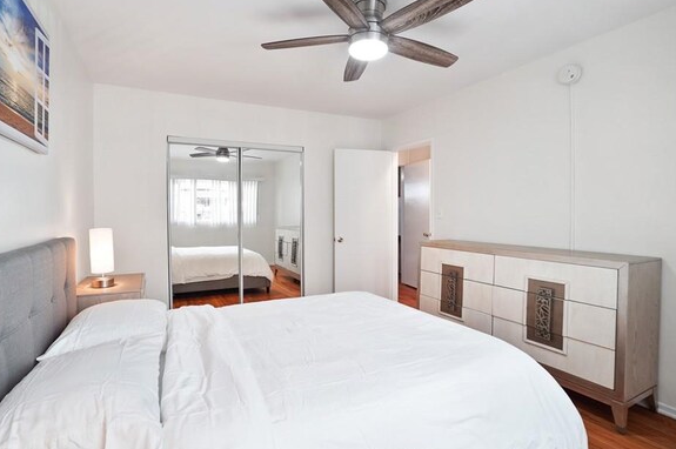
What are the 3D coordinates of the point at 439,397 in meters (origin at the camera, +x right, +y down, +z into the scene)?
(0.37, 0.64, 1.32)

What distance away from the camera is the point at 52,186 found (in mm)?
1904

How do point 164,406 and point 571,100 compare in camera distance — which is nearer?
point 164,406

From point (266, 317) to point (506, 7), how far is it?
2.36 m

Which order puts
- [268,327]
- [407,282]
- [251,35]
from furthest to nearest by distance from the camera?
1. [407,282]
2. [251,35]
3. [268,327]

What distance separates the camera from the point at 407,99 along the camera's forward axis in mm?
3899

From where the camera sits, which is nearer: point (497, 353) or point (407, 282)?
point (497, 353)

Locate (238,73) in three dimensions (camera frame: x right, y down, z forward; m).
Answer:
(-0.89, -1.34, 3.08)

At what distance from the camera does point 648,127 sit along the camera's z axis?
231 cm

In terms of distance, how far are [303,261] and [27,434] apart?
3.48 meters

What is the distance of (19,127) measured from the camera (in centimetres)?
136

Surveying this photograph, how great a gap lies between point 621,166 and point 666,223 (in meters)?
0.45

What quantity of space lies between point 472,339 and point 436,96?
9.38ft

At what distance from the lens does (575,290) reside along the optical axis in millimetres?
2250

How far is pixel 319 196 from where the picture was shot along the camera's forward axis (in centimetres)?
441

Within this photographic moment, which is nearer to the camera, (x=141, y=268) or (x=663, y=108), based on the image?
(x=663, y=108)

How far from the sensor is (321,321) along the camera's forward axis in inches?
82.3

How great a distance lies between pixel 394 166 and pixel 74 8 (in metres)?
3.50

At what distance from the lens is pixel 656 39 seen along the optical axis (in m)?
2.26

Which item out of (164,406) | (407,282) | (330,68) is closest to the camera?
(164,406)

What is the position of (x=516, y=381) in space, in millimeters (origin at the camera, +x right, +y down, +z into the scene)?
(746, 656, 1512)

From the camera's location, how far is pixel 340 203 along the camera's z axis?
433cm

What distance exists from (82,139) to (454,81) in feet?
10.8
